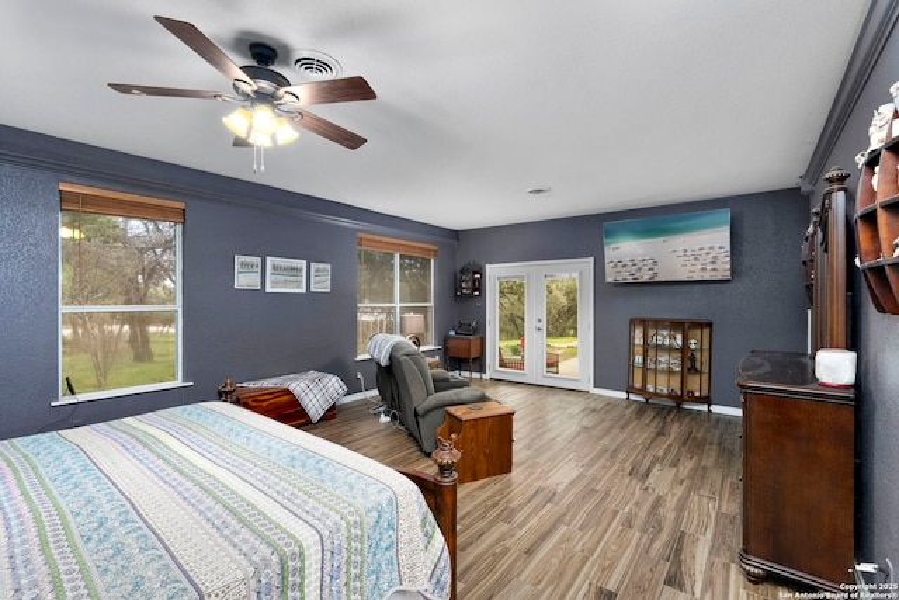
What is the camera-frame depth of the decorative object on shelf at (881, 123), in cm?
120.8
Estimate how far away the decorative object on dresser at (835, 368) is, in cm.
177.5
